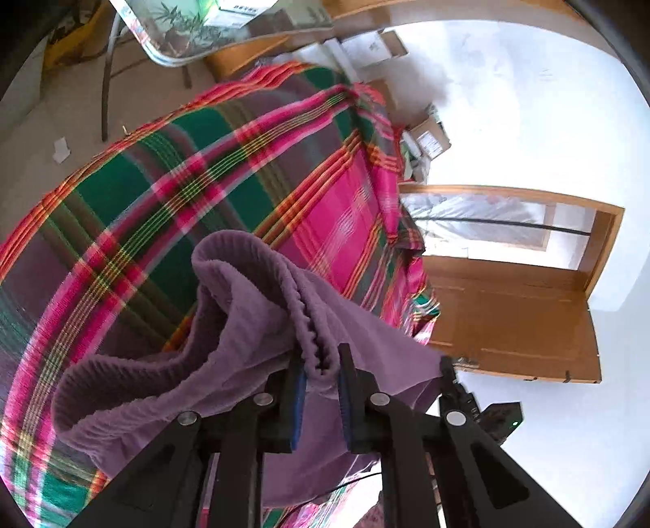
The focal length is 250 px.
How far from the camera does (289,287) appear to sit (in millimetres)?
122

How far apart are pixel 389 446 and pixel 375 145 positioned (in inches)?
14.26

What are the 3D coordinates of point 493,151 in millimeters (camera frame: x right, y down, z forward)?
(899, -705, 937)

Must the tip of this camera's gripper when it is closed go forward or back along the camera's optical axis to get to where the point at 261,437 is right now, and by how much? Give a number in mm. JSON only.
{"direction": "back", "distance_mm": 67}

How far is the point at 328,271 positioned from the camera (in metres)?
0.281

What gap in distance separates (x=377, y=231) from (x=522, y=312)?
158.7cm

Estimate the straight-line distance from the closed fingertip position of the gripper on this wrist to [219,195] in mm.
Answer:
123

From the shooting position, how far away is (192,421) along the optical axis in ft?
0.205

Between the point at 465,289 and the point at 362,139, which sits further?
the point at 465,289

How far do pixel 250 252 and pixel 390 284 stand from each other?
385 mm

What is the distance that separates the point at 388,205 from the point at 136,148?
381 mm

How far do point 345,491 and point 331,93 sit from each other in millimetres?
760

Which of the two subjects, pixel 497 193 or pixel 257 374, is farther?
pixel 497 193

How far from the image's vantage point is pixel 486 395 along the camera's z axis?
4.150ft

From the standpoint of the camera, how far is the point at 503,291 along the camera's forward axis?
1.485 m

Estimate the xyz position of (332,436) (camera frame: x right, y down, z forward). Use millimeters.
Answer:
(12, 180, 260)

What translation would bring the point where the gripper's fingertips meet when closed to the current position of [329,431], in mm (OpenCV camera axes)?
(9, 138, 128)

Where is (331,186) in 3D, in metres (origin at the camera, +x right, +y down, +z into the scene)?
(0.011, -0.113, 0.268)

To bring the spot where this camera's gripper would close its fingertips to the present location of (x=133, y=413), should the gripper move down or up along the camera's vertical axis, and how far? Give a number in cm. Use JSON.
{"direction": "down", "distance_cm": 3.1}

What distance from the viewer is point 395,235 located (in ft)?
1.453

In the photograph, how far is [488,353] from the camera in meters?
1.213

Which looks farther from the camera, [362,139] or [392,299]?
[392,299]

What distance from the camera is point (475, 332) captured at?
1.361 m

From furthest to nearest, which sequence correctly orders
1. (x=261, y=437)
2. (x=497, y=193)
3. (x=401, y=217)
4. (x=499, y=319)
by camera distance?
(x=499, y=319)
(x=497, y=193)
(x=401, y=217)
(x=261, y=437)

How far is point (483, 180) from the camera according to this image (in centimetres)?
109.4

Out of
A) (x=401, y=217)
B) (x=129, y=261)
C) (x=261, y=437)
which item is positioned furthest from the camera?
(x=401, y=217)

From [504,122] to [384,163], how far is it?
1084mm
